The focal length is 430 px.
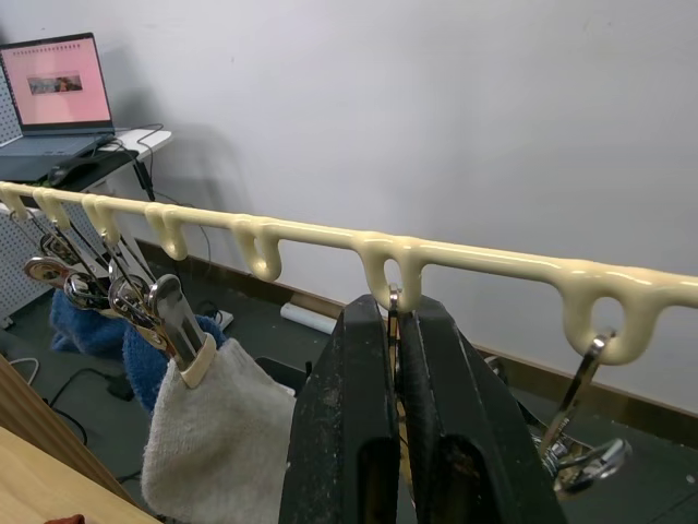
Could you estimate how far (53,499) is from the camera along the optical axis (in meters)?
0.324

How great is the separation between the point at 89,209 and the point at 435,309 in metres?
0.103

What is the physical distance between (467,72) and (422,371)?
76.2 centimetres

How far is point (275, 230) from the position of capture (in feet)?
0.323

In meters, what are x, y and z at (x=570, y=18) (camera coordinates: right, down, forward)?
(0.326, -0.352, 0.616)

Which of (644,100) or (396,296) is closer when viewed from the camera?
(396,296)

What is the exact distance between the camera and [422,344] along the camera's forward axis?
75 millimetres

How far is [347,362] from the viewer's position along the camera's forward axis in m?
0.070

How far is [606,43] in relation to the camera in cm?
61.2

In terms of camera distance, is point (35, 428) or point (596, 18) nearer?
point (35, 428)

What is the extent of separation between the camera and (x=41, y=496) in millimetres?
329

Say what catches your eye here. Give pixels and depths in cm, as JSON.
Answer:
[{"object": "silver clip", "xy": [392, 301], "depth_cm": 8.7}]

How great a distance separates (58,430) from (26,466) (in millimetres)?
147

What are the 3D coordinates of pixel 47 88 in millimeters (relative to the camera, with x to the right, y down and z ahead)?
(-794, -449, 1116)

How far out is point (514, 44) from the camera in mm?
670

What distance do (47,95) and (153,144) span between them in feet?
1.264

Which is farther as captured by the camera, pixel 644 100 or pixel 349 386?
pixel 644 100

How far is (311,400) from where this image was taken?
67 mm
